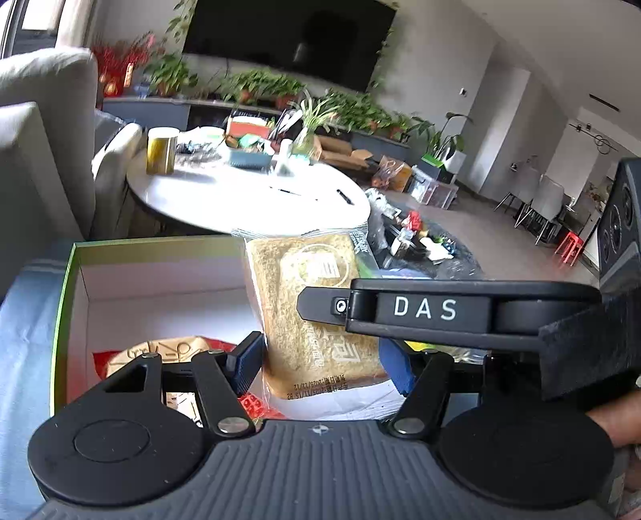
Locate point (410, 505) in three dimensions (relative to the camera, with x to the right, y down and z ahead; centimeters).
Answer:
(1.5, 4.0, 3.7)

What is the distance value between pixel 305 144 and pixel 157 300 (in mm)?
972

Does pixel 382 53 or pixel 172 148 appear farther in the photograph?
pixel 382 53

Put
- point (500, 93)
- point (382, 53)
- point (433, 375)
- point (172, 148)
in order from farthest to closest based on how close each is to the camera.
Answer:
point (500, 93)
point (382, 53)
point (172, 148)
point (433, 375)

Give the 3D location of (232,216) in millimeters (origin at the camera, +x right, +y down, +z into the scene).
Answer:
(-190, -112, 628)

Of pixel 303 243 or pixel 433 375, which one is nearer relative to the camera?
pixel 433 375

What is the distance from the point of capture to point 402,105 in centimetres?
258.7

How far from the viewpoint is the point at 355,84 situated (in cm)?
227.4

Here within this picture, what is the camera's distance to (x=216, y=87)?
189.1cm

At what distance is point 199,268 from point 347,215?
585mm

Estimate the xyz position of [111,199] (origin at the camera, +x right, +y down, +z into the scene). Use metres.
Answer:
(-0.466, -0.153, 0.541)

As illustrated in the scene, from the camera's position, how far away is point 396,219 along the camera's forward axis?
42.32 inches

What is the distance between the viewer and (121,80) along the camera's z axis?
1427 millimetres

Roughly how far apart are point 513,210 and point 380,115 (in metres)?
3.071

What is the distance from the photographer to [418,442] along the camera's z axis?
54 millimetres

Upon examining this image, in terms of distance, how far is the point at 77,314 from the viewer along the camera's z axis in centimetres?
18.0

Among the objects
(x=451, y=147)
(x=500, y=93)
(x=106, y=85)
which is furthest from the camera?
(x=500, y=93)

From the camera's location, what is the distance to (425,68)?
7.829 feet

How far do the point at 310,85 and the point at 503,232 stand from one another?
2658mm

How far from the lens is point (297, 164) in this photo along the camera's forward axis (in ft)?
3.468

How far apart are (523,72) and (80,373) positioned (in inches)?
191.79

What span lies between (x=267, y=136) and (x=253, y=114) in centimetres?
110.4

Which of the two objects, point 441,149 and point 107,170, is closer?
point 107,170
